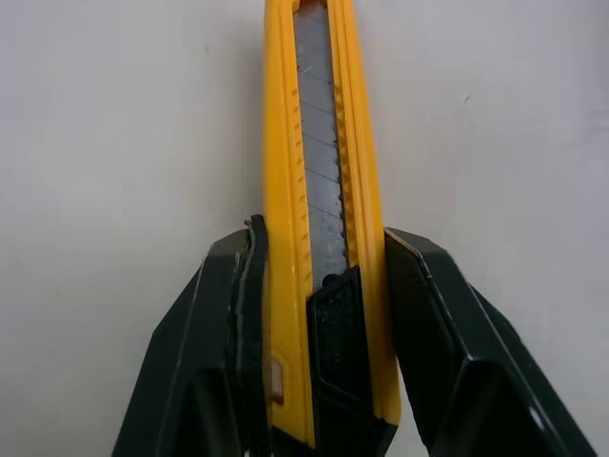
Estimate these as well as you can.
[request] Depth of the point at (389, 348) from the viewer? (in millimetres) Roughly is fine. Answer in JSON.
[reply] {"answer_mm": 79}
[request] What's the depth of the point at (278, 421) in this frame? (in millimetres) Roughly is fine. Answer in JSON.
[reply] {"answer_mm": 75}
[request] What's nearer the camera in this picture, the point at (313, 152) or the point at (225, 53)? Answer in JSON.
[reply] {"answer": "point at (313, 152)"}
[request] distance from the point at (313, 152) to the point at (231, 170)? (in millimetres) Roughly is fine. Answer in JSON.
[reply] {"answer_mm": 30}
